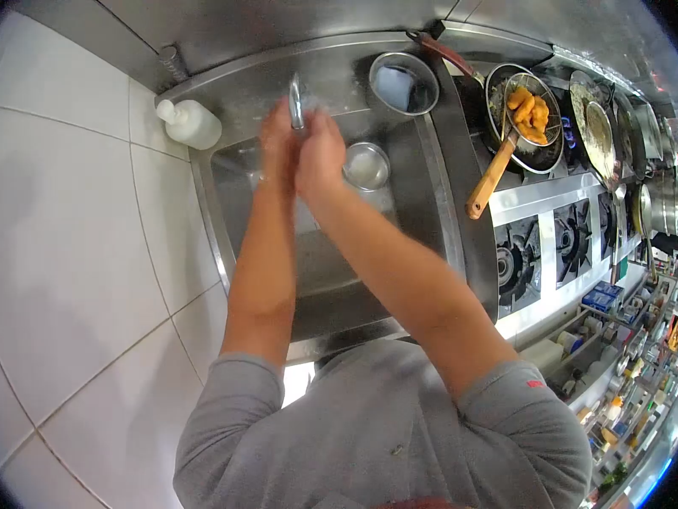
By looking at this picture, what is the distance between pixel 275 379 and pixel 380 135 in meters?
0.808

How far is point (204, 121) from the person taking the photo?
1.385ft

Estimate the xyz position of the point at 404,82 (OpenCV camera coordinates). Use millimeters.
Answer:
(157, -398, 495)

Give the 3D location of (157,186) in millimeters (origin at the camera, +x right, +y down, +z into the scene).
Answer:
(-321, -120, 368)

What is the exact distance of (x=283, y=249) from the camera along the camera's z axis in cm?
38.6

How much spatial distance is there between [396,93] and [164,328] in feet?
2.096

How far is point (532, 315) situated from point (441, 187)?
6.705ft

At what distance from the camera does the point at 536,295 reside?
0.708 metres

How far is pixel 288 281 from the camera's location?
388 mm

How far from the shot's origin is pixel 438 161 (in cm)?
58.1

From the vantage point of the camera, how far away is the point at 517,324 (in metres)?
1.820

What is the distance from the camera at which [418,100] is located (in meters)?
0.504

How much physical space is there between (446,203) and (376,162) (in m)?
0.345

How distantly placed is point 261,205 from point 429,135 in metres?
0.451

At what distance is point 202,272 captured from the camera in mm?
497

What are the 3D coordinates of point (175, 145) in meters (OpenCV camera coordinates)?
(-0.361, -0.240, 0.456)

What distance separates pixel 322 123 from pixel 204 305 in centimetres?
39.9

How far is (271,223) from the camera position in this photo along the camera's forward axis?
0.379 metres
